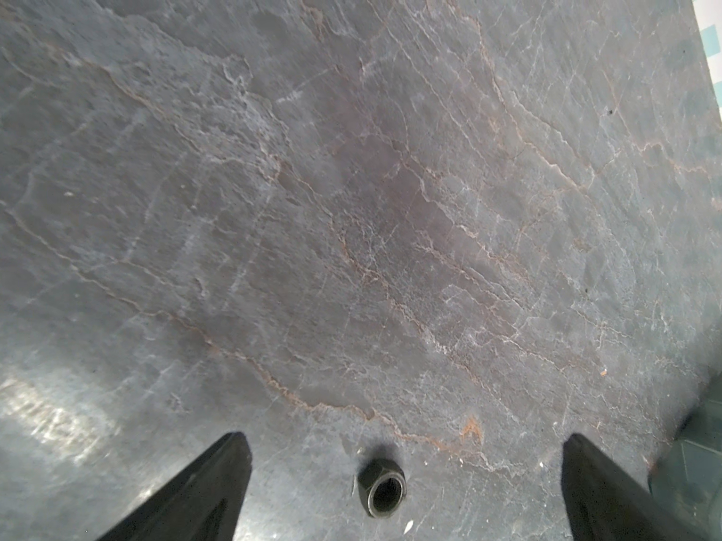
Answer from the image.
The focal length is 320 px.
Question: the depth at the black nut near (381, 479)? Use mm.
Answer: 149 mm

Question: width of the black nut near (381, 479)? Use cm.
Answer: 2.3 cm

